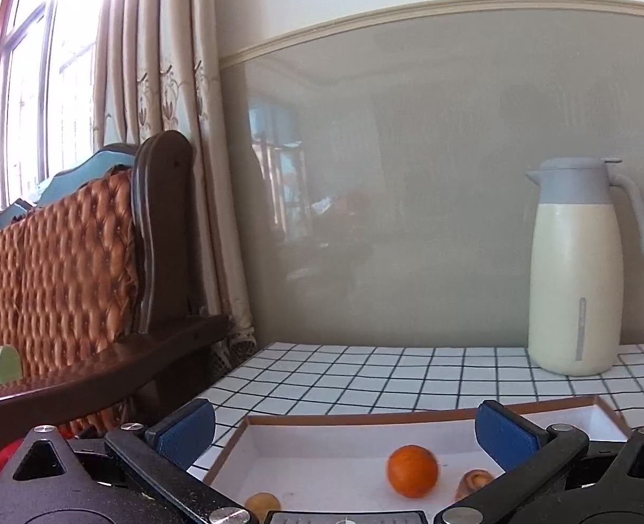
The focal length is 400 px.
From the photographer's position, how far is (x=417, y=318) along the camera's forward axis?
0.637 meters

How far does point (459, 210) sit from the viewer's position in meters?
0.590

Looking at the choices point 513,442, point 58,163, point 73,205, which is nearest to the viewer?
point 513,442

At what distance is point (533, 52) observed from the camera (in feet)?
1.645

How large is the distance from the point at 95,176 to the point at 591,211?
856 millimetres

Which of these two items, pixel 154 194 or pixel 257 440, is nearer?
pixel 257 440

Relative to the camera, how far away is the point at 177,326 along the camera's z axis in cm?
59.9

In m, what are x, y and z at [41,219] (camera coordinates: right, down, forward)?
(-0.651, -0.117, 0.753)

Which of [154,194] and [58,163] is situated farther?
[58,163]

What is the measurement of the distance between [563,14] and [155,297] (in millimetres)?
815

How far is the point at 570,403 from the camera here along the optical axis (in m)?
0.291

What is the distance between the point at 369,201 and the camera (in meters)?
0.646

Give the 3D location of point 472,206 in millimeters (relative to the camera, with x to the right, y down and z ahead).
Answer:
(230, -90, 581)

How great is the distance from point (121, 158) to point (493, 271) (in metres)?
0.703

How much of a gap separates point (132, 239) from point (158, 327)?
0.152m

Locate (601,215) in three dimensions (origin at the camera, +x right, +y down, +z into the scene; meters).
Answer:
(0.334, -0.066, 0.392)

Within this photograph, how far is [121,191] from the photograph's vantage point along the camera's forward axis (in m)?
0.624

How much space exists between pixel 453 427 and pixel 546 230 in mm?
278

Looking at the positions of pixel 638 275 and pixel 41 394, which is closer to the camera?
pixel 41 394

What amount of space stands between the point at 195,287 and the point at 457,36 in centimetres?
63.7

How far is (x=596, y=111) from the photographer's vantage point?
0.476 metres

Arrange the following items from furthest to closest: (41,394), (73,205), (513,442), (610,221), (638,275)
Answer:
1. (73,205)
2. (638,275)
3. (610,221)
4. (41,394)
5. (513,442)

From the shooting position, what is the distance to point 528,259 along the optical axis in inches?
21.82
